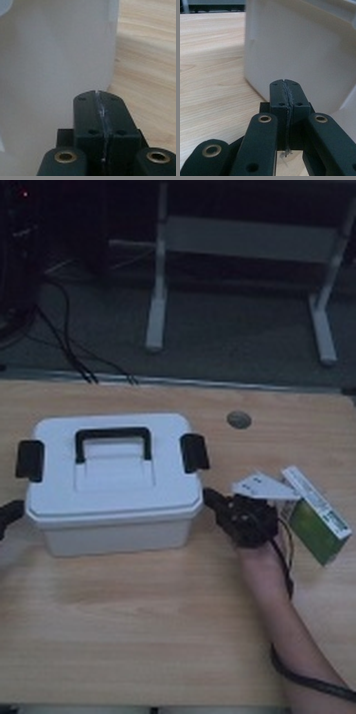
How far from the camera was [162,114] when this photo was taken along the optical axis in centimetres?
19.8

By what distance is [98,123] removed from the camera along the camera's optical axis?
0.274ft

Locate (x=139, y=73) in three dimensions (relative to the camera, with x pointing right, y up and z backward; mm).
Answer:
(43, 12, -234)

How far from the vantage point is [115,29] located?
18.9 centimetres

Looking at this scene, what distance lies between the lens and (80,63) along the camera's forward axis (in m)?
0.152

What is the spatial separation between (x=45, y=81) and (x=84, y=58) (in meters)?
0.052

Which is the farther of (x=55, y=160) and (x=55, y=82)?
(x=55, y=82)

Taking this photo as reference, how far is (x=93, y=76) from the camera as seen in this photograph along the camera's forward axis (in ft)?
0.594

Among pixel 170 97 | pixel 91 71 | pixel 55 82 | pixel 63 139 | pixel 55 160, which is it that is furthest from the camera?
pixel 170 97

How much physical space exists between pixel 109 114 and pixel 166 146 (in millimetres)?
102

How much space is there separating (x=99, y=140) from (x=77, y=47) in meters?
0.070

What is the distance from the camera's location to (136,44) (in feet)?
0.884

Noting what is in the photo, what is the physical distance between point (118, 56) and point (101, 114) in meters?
0.171

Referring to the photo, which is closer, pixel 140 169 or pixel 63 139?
pixel 140 169

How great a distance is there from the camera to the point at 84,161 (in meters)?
0.069

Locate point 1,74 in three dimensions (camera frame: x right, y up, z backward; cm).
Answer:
(-2.7, 0.4, -8.3)

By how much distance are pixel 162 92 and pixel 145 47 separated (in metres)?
0.064

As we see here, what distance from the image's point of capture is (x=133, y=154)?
7.8cm

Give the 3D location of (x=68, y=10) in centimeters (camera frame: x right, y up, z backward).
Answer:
(-0.8, 3.1, -11.0)

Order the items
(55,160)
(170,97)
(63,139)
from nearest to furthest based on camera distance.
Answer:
(55,160)
(63,139)
(170,97)

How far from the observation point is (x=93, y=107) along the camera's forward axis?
0.309 ft

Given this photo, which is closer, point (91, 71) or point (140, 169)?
point (140, 169)

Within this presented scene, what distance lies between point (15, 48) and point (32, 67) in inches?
0.47
